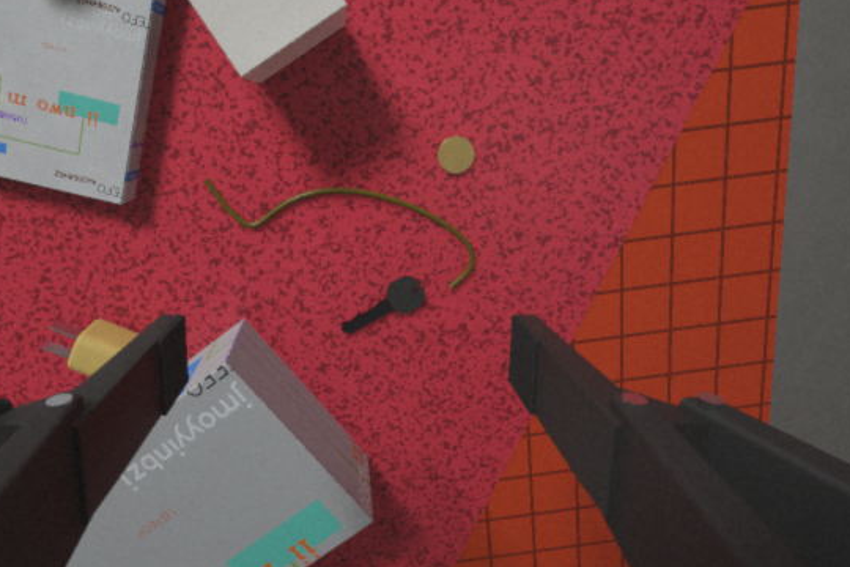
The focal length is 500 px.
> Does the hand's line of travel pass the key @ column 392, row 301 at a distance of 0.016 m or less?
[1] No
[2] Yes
1
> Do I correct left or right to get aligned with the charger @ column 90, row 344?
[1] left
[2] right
1
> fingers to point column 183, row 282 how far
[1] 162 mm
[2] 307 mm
1
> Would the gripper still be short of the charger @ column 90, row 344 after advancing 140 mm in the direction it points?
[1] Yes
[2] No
2
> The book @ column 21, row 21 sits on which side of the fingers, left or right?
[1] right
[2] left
2
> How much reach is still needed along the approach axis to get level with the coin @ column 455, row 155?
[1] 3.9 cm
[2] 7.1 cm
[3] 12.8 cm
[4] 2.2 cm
3
